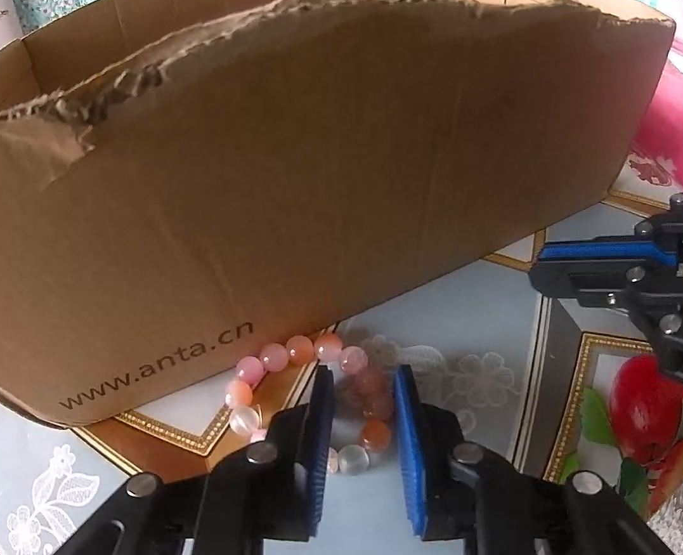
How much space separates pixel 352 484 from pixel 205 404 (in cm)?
5.9

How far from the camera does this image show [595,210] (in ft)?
0.594

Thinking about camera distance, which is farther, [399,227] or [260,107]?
[399,227]

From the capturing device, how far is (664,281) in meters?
0.090

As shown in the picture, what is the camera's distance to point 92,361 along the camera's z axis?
0.318ft

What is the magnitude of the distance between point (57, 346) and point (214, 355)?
53mm

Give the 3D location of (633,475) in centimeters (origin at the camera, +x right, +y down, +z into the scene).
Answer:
(10.6, 7.2, 9.8)

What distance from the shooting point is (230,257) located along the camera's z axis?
0.095m

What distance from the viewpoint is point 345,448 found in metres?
0.114

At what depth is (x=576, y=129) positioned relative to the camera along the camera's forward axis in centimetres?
11.2

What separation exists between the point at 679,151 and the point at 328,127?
354 millimetres

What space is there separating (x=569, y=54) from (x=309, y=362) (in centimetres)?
13.4

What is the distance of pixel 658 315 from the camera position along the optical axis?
89 millimetres

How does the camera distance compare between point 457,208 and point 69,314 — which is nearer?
point 69,314

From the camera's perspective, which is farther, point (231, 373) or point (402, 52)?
point (231, 373)

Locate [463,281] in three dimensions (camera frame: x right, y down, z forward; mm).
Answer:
(51, 2, 157)

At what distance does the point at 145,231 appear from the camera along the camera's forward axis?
76 mm

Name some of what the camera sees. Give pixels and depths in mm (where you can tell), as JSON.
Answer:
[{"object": "cardboard box", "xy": [294, 190], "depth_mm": 88}, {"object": "pink bead bracelet", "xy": [295, 356]}]
